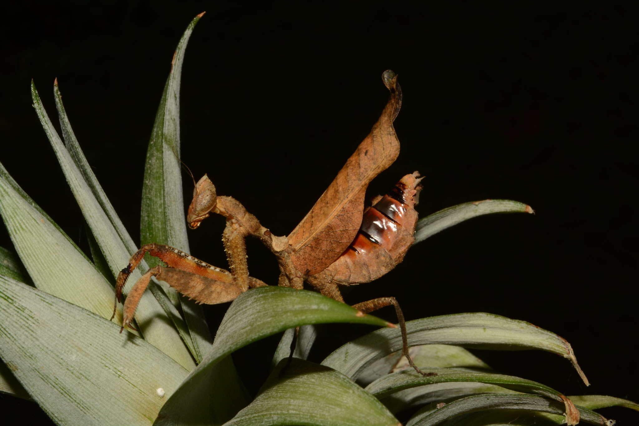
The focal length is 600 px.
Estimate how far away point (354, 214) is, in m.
0.097
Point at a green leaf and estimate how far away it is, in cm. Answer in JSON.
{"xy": [170, 195], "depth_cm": 10.2}
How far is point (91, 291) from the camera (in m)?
0.096
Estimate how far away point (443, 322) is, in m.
0.095
